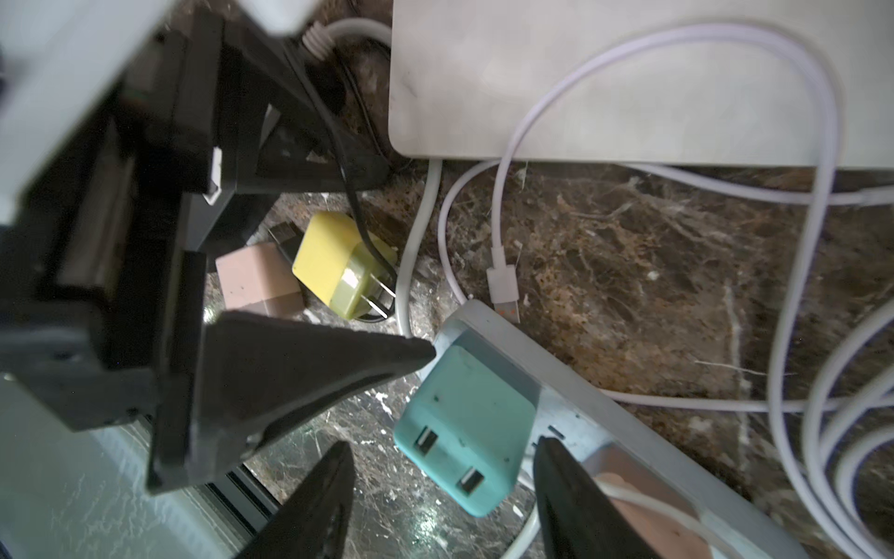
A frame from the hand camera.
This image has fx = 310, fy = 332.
(1) how far ahead along the gripper direction is the teal cube charger @ (467, 420)
Solution: approximately 1.3 centimeters
(2) To grab the yellow charger @ (342, 274), do I steer left or right?
Solution: left
(3) Which way is the teal cube charger @ (467, 420) from the fingertips, left or right, and how far?
Solution: right 0.7 centimeters
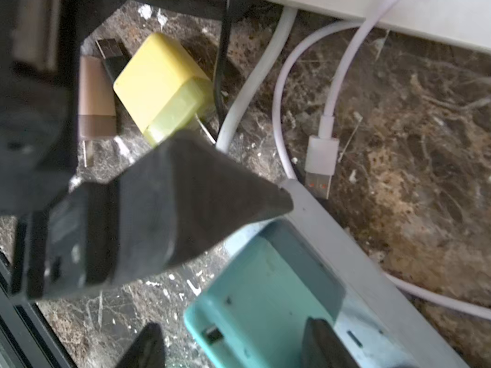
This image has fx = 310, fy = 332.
(4) Which way is the teal cube charger from the fingertips, left or right, and how far?
Solution: right 0.3 centimeters
